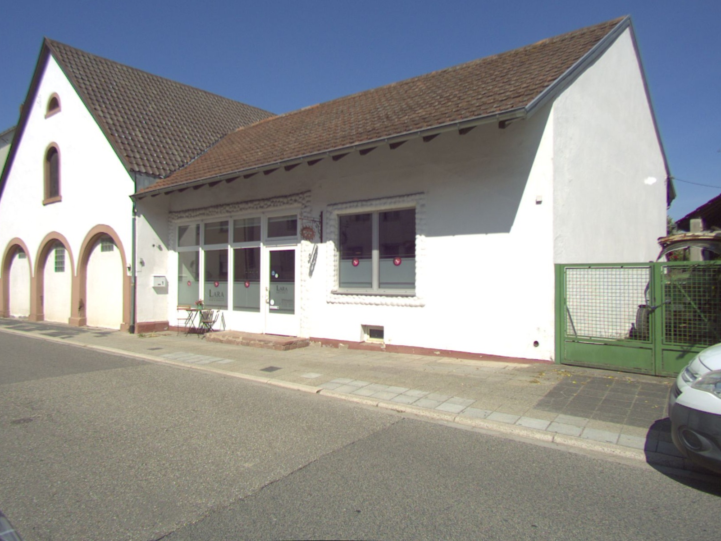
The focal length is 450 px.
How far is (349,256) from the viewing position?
985 centimetres

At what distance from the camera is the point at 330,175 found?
9972mm

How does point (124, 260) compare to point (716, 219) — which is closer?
point (124, 260)

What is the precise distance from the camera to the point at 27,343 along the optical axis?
10942mm

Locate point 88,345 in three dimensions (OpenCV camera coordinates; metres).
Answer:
(-6.69, 1.78, 10.58)

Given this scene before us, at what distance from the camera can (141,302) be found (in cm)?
1255

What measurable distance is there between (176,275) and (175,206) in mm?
1996

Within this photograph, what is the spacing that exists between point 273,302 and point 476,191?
213 inches

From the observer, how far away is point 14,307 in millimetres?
17733

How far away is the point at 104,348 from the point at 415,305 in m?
7.19

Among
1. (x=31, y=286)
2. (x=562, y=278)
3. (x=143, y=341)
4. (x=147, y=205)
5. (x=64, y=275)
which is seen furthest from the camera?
(x=31, y=286)

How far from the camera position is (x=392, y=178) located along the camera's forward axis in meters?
9.12

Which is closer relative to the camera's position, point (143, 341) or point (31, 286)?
point (143, 341)

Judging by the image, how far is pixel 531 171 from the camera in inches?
305

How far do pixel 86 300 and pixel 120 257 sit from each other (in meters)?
2.96

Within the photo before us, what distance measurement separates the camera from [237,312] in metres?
11.6

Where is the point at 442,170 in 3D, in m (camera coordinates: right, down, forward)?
(1.53, -1.82, 8.57)

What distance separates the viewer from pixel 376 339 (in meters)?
9.53

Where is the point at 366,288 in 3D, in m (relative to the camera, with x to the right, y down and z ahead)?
(0.11, 0.37, 9.60)

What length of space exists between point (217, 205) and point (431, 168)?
625 cm

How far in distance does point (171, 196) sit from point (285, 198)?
15.4 ft

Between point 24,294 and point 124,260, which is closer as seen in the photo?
point 124,260

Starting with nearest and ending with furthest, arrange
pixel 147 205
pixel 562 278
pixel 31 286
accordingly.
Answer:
pixel 562 278 → pixel 147 205 → pixel 31 286
